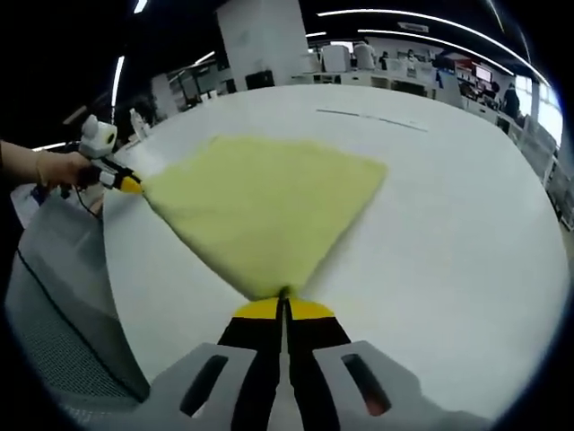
What's the camera's distance to pixel (308, 196) (mm)? Answer in a sentence.
=> The camera sees pixel (308, 196) at a depth of 195 millimetres.
What's the camera's distance to pixel (291, 203) (mm)? Answer in a sentence.
=> The camera sees pixel (291, 203) at a depth of 192 millimetres.
What's the camera's distance to pixel (183, 153) (mm)? Answer in a sentence.
=> The camera sees pixel (183, 153) at a depth of 402 millimetres.
What's the camera's distance to pixel (287, 141) (mm)? Answer in a sentence.
=> The camera sees pixel (287, 141) at a depth of 314 millimetres.
